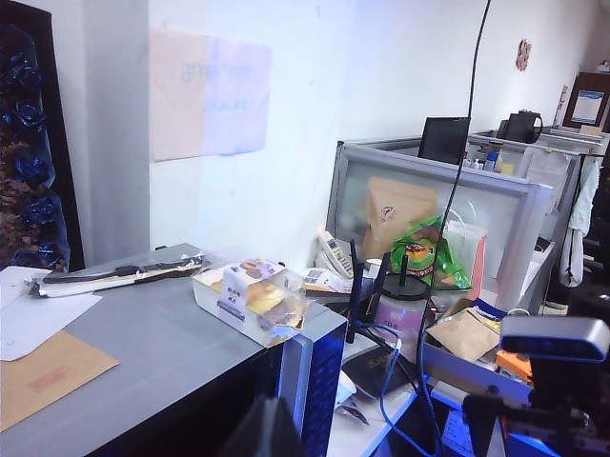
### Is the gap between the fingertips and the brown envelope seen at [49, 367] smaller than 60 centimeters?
yep

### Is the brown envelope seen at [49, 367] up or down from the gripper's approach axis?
down

